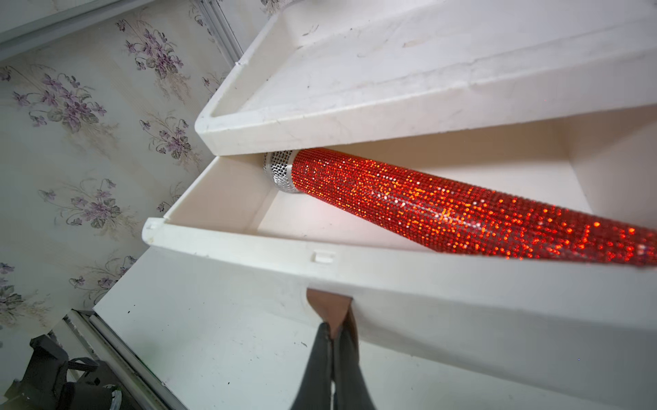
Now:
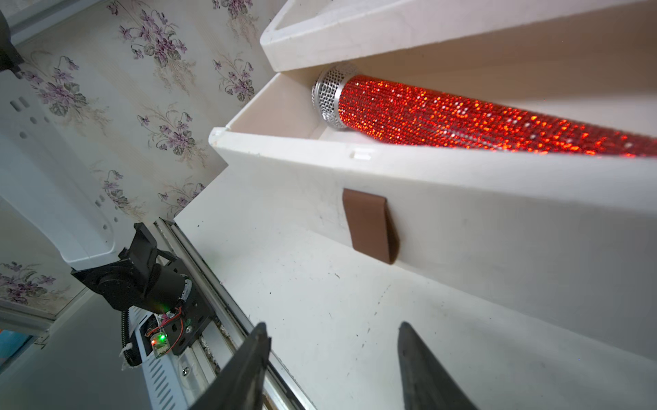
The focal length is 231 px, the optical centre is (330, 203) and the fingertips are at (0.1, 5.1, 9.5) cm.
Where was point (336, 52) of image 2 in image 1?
[278, 143]
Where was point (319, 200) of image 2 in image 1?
[280, 293]
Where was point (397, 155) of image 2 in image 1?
[359, 259]
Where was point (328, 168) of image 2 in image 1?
[289, 274]
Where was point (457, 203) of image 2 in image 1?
[423, 305]
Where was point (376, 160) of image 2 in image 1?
[338, 265]
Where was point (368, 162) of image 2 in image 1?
[330, 267]
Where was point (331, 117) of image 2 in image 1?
[283, 180]
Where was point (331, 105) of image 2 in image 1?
[283, 170]
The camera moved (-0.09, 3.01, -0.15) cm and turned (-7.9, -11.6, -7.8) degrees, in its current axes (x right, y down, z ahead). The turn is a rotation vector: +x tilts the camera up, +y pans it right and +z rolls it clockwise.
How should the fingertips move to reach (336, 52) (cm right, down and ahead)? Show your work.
Same point in image 1: (278, 143)
Lens distortion: small, but non-square pixels can throw off triangulation
Estimated depth ≈ 14.0 cm
Right of the camera ≈ 0.4 cm
Down from the camera ≈ -8.6 cm
Offset = (right, down, depth) - fingertips = (0.4, -8.6, 14.0) - (0.1, 5.1, 9.5) = (0.3, -13.7, 4.5) cm
If I closed now, would that point be between the fingertips? no
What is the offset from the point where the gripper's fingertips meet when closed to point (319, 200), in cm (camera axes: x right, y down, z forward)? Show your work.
Same point in image 1: (280, 293)
Lens distortion: small, but non-square pixels can throw off triangulation
Estimated depth ≈ 12.8 cm
Right of the camera = (x - centre x) × depth / focal length = (319 - 330) × 12.8 / 231 = -0.6 cm
Down from the camera = (y - centre y) × depth / focal length = (200 - 203) × 12.8 / 231 = -0.2 cm
Offset = (right, down, depth) - fingertips = (-0.6, -0.2, 12.8) - (0.1, 5.1, 9.5) = (-0.7, -5.3, 3.3) cm
If I closed now, would that point be between the fingertips? no
